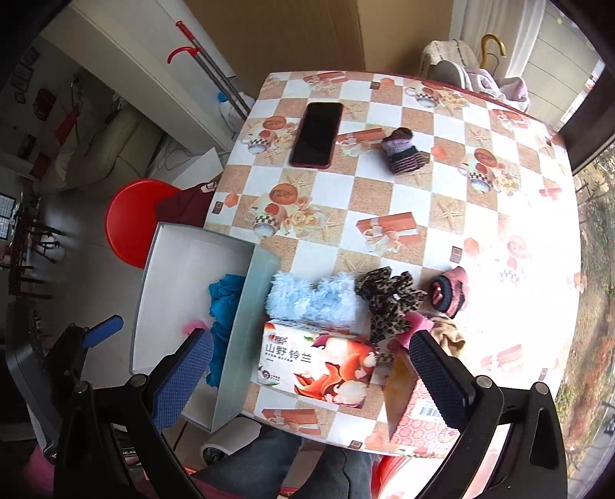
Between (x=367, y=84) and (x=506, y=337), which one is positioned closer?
(x=506, y=337)

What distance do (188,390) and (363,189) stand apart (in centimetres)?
36.7

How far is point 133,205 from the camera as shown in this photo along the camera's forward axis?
0.622m

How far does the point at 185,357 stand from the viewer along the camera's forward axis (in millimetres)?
83

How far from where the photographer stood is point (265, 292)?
346 millimetres

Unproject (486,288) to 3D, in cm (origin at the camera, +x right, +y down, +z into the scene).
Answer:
(28.3, 4.1, 30.1)

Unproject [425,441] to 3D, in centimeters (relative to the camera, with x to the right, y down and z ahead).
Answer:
(11.4, 17.6, 16.3)

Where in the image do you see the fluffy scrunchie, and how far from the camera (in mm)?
[311,297], 329 mm

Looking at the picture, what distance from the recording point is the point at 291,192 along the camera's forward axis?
0.400 m

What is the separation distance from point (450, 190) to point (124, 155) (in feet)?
4.593

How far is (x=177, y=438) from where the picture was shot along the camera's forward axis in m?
0.964

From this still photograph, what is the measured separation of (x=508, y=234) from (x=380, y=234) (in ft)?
0.784

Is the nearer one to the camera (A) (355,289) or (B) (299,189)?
(A) (355,289)

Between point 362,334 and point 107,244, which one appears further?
point 107,244

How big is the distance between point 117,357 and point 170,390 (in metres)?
1.807

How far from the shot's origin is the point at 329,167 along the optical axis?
0.390 metres

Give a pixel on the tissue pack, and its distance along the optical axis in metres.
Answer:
[318, 366], 0.281 metres

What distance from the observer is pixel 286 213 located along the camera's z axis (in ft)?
1.296

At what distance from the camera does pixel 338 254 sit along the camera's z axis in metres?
0.365
